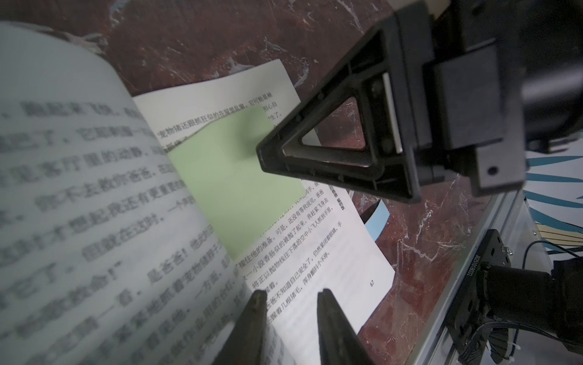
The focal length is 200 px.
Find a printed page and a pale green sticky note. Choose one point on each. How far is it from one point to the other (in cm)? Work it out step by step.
Printed page: pixel (122, 284), depth ≈ 6.7 cm
Pale green sticky note: pixel (243, 196), depth ≈ 13.6 cm
Difference in the image plane ≈ 3.3 cm
Depth difference = 13.6 - 6.7 = 6.9 cm
Distance = √(difference in the image plane² + depth difference²) = √(3.3² + 6.9²) = 7.6 cm
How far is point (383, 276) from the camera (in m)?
0.206
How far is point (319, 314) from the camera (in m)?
0.089
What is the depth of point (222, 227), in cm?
12.6
